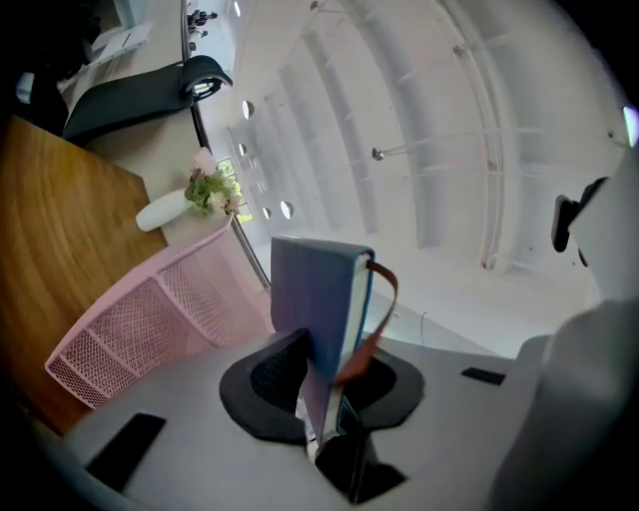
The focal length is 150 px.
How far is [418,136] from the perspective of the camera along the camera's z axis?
64.86 inches

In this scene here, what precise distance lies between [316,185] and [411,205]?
9.179 ft

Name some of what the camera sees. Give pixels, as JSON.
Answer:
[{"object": "notebook", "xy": [315, 299]}, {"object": "organizer", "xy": [150, 319]}]

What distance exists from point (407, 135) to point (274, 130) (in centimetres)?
416.0

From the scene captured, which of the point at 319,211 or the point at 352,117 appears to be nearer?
the point at 352,117

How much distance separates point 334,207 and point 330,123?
2109 mm

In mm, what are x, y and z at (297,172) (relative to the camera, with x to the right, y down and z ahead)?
(-733, -2605, 4361)

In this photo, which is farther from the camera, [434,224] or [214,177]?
[434,224]

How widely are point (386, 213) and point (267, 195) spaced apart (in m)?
4.618

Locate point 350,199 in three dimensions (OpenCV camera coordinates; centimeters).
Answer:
(73.9, -135.0, 348.0)

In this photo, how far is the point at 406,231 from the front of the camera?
259.7 cm

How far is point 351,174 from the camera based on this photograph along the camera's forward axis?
3.073 m

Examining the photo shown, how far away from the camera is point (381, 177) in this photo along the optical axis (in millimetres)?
2549

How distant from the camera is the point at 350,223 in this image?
3896 mm

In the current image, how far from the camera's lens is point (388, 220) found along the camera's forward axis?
2886 mm

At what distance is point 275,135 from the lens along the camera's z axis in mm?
3980

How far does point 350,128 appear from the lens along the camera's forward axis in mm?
2550

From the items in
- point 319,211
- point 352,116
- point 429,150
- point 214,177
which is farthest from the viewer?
point 319,211
